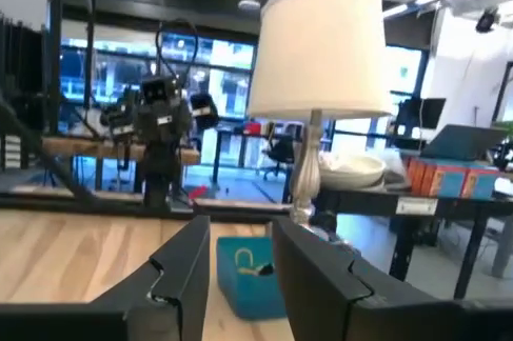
Query: Give the along-axis distance from the fingertip plane to the small blue rectangular plastic bin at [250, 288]. Measure in centimeters.
Result: Approx. 24.9 centimetres.
Query: how to center the jaws on the small blue rectangular plastic bin? left or right, up or down, how much
Measure in centimeters.
Result: Right by 3.1 centimetres; down by 22.1 centimetres.
